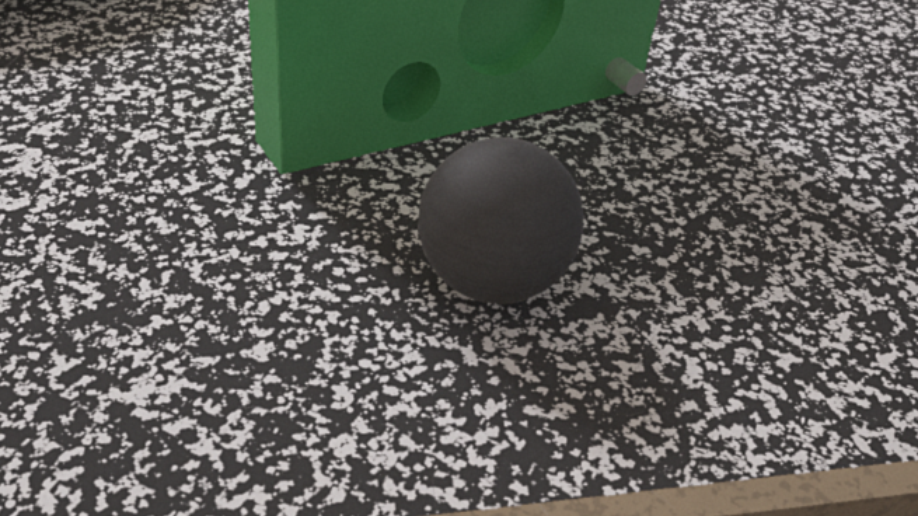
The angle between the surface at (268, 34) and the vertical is 0 degrees.
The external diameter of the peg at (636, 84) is 9 mm.
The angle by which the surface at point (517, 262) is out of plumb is 8 degrees.
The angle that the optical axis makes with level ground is 38 degrees.
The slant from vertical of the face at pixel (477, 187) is 53 degrees.
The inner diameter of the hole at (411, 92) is 21 mm.
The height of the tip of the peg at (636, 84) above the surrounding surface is 12 mm.
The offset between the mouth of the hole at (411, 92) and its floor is 12 mm.
